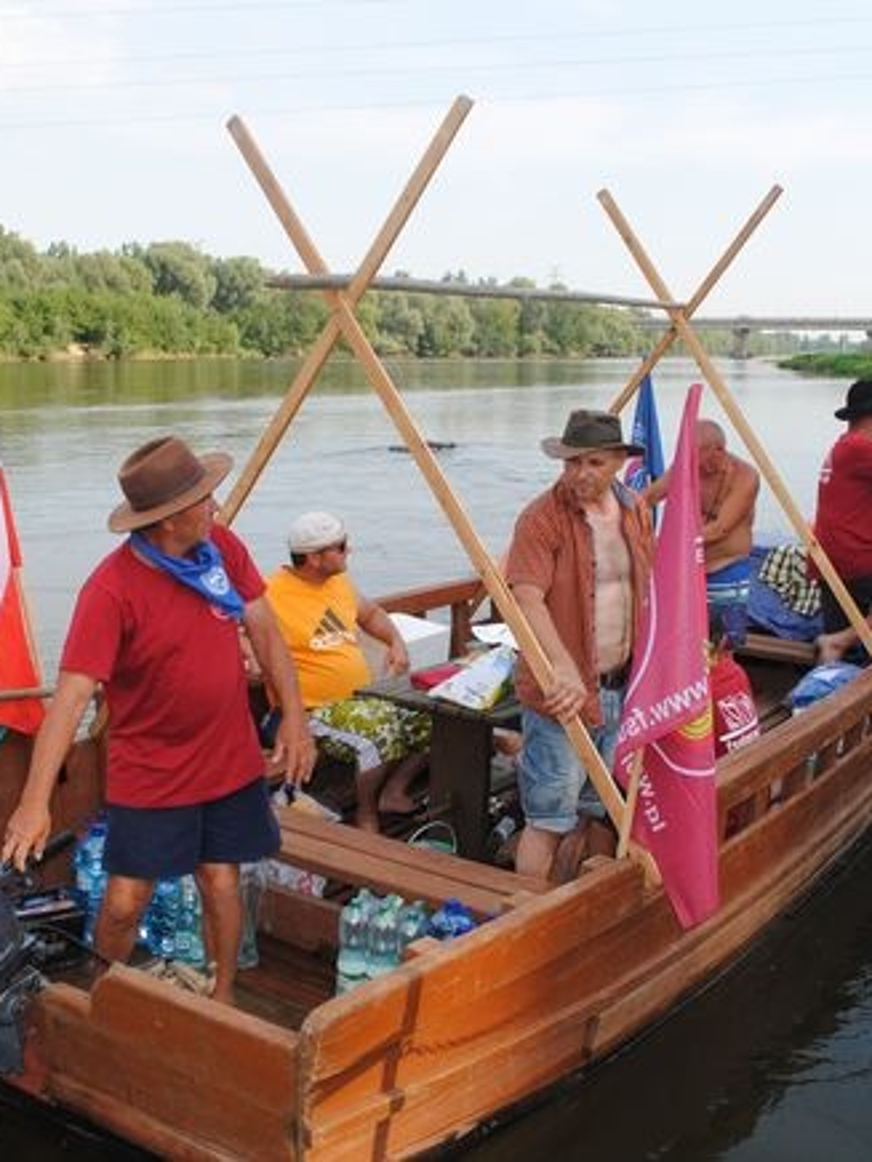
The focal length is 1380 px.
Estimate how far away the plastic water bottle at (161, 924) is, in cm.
498.8
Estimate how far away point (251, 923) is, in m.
5.047
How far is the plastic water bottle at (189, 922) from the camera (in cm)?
496.5
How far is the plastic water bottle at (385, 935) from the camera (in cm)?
460.2
